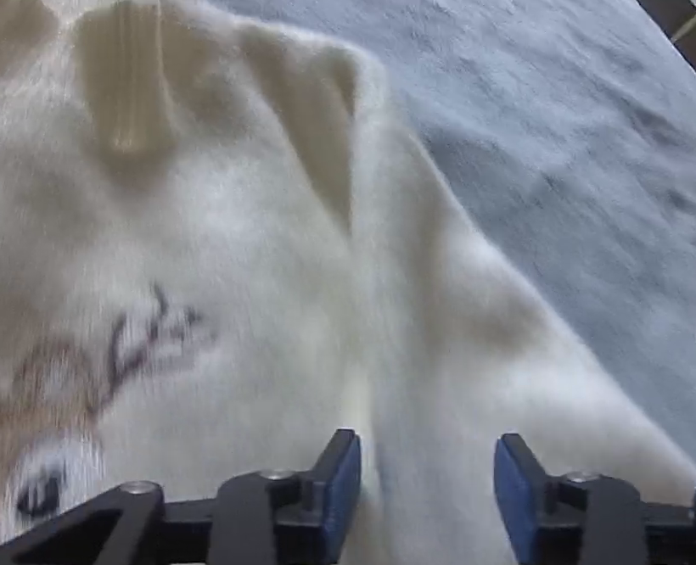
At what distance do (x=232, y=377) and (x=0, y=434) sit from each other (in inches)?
2.51

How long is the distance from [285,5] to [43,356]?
237mm

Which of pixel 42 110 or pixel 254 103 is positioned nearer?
pixel 42 110

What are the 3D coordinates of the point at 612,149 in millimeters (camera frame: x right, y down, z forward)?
(196, -101, 435)

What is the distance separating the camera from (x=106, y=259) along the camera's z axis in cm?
16.8

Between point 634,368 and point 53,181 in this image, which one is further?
point 634,368

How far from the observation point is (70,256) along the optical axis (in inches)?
6.35

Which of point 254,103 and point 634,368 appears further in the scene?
point 634,368

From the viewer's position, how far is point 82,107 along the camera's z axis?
7.36 inches

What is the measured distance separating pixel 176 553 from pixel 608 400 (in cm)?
17.4

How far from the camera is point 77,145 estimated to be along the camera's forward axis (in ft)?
0.589

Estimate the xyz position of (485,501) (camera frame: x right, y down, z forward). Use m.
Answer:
(0.038, 0.063, 0.169)

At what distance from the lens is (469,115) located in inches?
13.59

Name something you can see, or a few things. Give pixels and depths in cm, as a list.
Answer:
- single grey fleece-covered bed (507, 60): 42.5 cm

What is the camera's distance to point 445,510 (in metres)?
0.162

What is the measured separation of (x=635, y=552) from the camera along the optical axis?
70 millimetres

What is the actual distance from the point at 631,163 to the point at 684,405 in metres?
0.224

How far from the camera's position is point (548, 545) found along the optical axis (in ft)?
0.298
